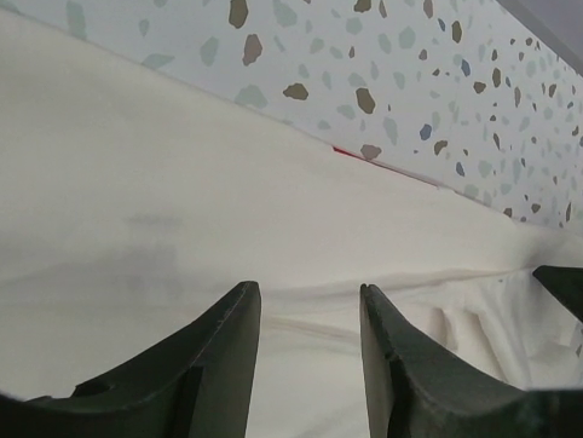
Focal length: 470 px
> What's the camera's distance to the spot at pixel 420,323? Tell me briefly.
Somewhere near 396 mm.
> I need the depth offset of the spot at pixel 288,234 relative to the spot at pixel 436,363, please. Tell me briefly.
The spot at pixel 288,234 is farther by 233 mm.
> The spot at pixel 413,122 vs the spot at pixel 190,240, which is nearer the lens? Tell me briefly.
The spot at pixel 190,240 sits closer.
